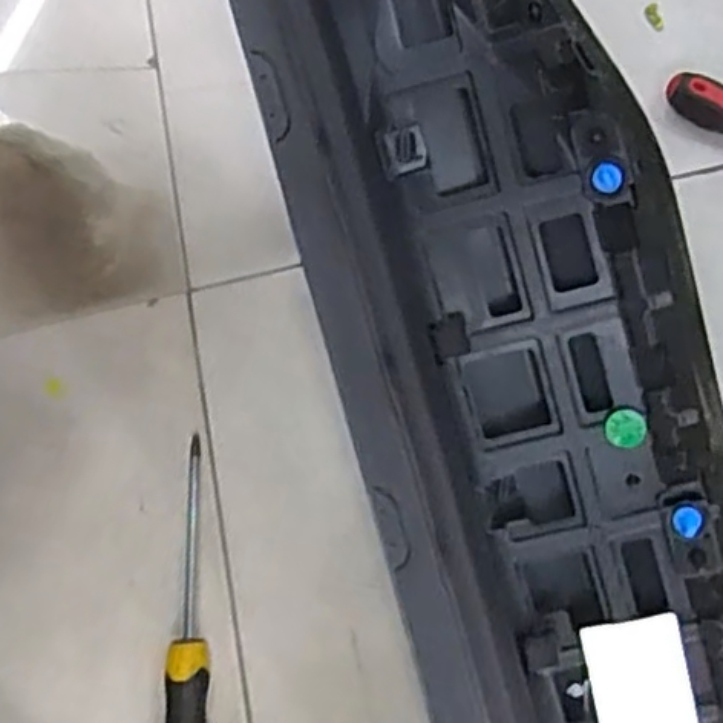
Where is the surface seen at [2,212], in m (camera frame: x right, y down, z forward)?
(-0.258, -0.113, 0.680)

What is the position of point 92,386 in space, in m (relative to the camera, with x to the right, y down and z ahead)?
(-0.177, 0.012, 0.639)

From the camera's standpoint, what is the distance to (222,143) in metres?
0.666

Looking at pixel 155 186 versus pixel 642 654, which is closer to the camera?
pixel 642 654

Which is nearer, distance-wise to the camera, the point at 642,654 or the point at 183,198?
the point at 642,654

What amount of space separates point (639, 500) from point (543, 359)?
0.286 feet

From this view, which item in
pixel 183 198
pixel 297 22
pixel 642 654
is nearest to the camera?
pixel 297 22

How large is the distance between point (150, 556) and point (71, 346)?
15.1 centimetres

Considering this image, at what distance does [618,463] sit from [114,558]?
328 millimetres

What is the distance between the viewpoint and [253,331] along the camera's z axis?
62.7cm

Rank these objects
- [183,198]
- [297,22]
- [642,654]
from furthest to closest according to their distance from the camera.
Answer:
[183,198] → [642,654] → [297,22]

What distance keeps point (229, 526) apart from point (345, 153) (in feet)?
0.966

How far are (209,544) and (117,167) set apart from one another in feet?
0.920

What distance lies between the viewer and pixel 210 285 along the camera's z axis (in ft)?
2.098

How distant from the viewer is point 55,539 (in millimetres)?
623

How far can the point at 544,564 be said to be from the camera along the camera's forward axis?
482 mm

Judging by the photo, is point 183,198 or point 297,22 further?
point 183,198

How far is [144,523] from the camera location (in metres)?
0.616

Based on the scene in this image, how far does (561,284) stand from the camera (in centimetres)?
44.0

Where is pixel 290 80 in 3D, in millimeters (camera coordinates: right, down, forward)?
(-31, -126, 392)

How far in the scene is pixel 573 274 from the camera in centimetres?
43.8

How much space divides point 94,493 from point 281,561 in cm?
13.2

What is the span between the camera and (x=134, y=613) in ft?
1.972
